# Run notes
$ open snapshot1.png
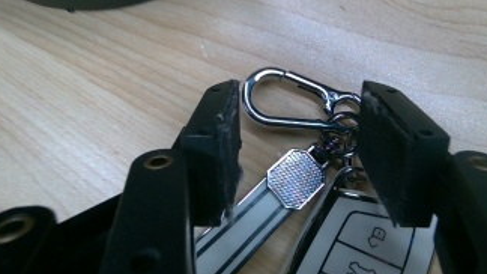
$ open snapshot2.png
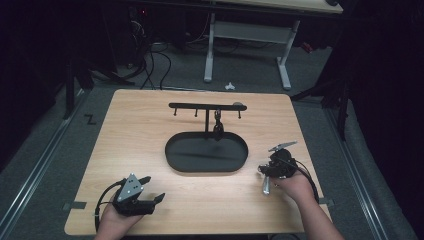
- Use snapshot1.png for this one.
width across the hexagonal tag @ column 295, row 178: 1.7 centimetres
